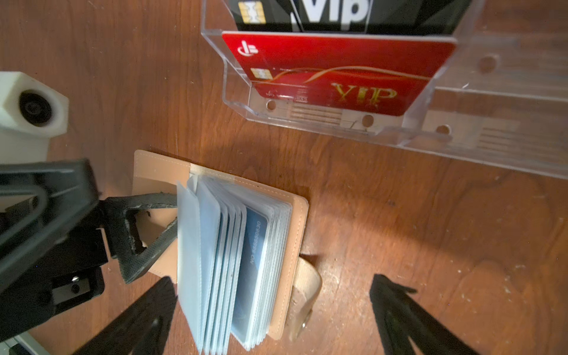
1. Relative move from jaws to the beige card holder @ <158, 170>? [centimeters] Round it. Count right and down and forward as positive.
[-11, -1, 10]
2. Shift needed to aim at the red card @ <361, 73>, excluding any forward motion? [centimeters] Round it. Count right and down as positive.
[4, -9]
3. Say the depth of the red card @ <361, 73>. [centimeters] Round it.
8
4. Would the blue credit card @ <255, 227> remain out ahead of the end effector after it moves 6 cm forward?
No.
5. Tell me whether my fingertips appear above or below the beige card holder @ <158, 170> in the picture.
Below.
